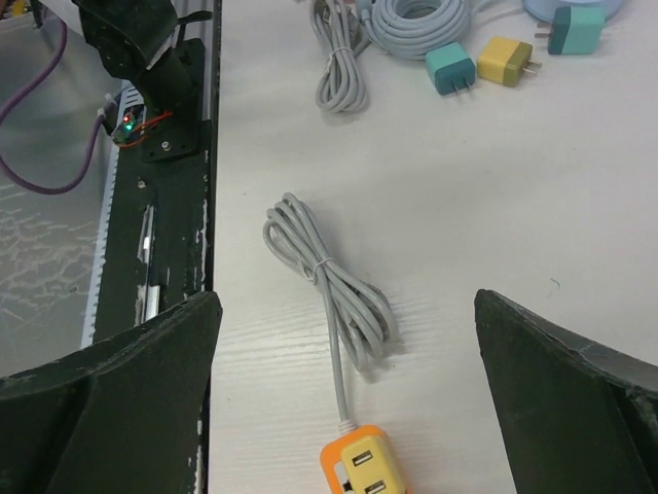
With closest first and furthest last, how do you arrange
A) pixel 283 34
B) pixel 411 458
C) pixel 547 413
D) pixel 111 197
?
pixel 547 413, pixel 411 458, pixel 111 197, pixel 283 34

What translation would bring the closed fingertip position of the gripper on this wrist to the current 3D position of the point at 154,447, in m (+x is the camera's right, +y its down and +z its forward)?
(-0.045, 0.028, -0.048)

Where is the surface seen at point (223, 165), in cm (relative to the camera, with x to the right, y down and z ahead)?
(-11.8, -9.2, 50.5)

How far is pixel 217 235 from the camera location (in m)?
0.46

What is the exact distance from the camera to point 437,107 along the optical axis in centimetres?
47.2

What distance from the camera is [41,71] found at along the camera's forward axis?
665 millimetres

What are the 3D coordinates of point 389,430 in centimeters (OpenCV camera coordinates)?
(4.7, 14.3, 34.2)

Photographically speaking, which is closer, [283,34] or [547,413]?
[547,413]

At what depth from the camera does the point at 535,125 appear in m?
0.43

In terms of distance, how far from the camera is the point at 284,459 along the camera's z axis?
0.35m

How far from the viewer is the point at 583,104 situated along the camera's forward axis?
1.418 feet

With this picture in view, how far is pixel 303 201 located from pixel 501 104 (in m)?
0.23

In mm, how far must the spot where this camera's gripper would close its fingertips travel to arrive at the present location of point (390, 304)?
237

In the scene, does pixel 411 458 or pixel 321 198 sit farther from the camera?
pixel 321 198

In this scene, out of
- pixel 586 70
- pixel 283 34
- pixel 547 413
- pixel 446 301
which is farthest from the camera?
pixel 283 34

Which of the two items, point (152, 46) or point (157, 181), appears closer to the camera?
point (152, 46)

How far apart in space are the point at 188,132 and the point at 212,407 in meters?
0.31

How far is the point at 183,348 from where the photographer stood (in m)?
0.12

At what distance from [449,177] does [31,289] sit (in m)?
0.45

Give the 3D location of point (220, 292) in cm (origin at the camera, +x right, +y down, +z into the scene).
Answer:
(-10.3, 4.4, 43.1)

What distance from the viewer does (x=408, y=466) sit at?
1.075 ft

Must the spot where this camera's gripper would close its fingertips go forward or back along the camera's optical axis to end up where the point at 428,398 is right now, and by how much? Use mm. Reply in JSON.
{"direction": "forward", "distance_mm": 196}

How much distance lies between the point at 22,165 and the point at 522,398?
660 mm

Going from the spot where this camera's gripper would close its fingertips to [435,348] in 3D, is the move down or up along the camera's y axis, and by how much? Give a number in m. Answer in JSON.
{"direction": "down", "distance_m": 0.066}

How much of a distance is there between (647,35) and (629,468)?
0.55 meters

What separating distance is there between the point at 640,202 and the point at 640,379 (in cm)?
37.8

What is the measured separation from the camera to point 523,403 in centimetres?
10.5
